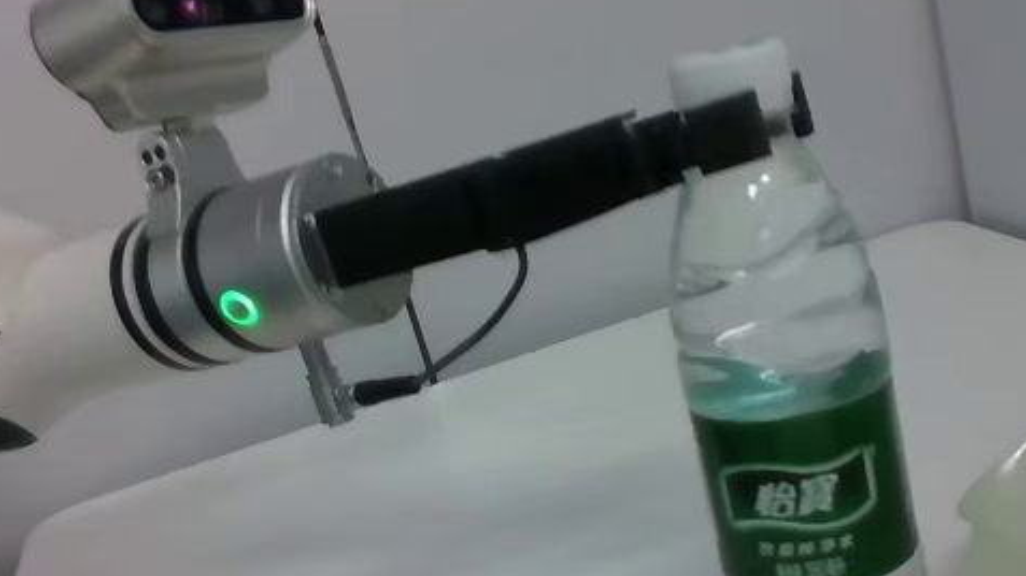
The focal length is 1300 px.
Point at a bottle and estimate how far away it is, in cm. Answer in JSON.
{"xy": [779, 325], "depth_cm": 35.9}
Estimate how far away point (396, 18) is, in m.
0.76
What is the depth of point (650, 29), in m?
0.79
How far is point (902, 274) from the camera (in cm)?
79.0
